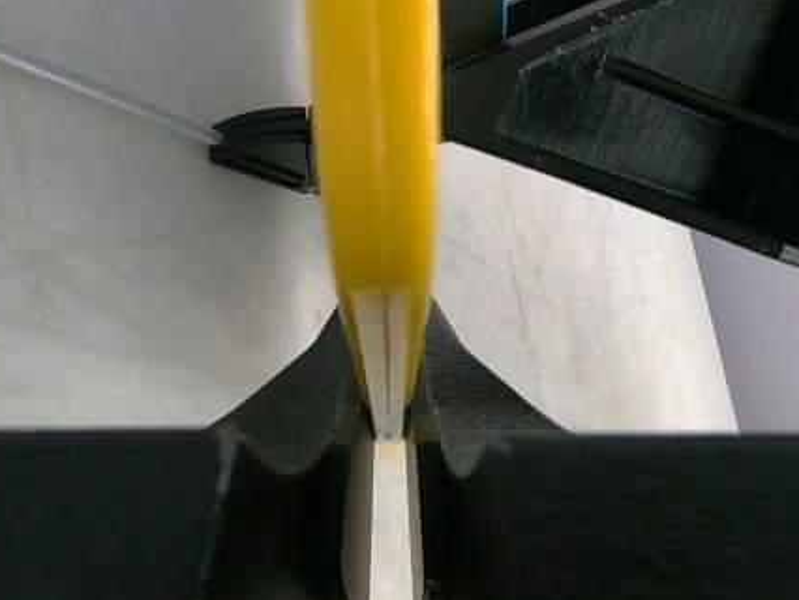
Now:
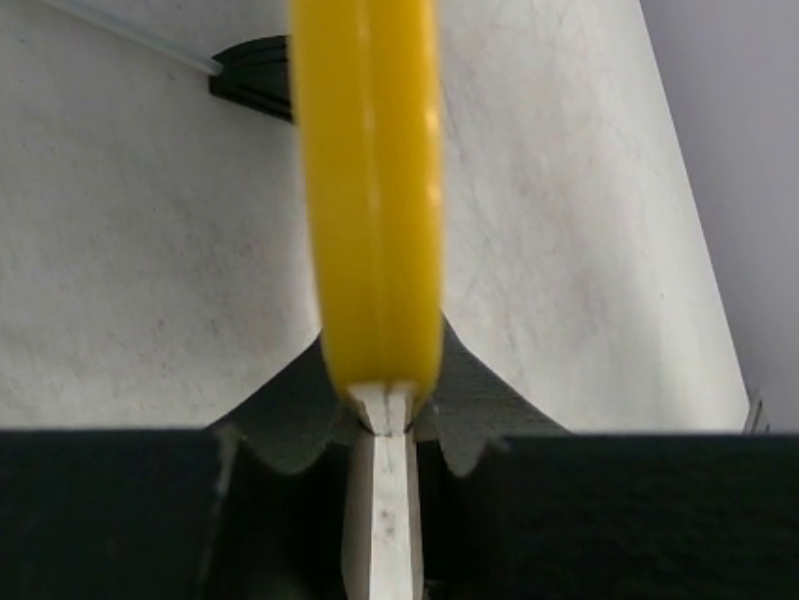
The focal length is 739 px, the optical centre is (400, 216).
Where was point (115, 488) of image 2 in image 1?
on the gripper
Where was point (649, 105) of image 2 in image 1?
[684, 278]
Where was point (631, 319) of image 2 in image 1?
hidden
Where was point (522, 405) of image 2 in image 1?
on the gripper
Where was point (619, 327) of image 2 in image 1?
hidden
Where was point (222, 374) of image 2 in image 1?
hidden
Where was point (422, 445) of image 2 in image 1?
on the gripper
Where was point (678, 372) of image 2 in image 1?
hidden
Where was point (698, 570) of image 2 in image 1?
on the gripper
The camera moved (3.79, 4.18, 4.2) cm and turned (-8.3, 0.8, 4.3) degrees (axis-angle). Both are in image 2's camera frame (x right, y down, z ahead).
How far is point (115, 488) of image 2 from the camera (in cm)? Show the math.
Same point in image 1: it moves with the camera, so can't triangulate
Depth ≈ 3.2 cm
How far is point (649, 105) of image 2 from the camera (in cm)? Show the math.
Same point in image 1: (684, 278)
Lens distortion: small
With the camera's turn undone = (684, 278) rotated by (8.3, -0.8, -4.3) degrees = (672, 150)
Shift in y = 150 − 105 = 45 px
Pixels from centre = 150 − 216 = -66 px
Depth = (focal length × move down − pixels from centre × move ahead) / shift = (739 × 4.18 − (-66) × 4.2) / 45 = (3089.02 − (-277.2)) / 45 = 3366.22 / 45 = 74.8 cm
